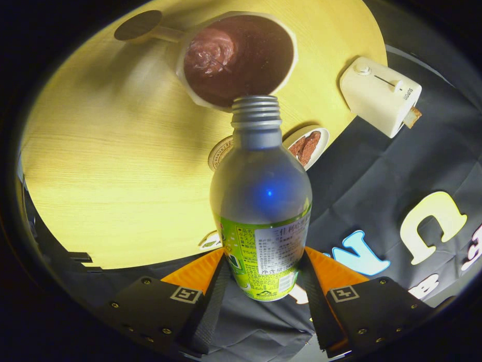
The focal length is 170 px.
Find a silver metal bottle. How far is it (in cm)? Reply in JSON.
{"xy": [259, 184], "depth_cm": 7.9}
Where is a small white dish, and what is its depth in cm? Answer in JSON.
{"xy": [303, 131], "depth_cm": 36.4}
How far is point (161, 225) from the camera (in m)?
0.351
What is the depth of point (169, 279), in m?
0.078
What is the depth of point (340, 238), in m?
0.595
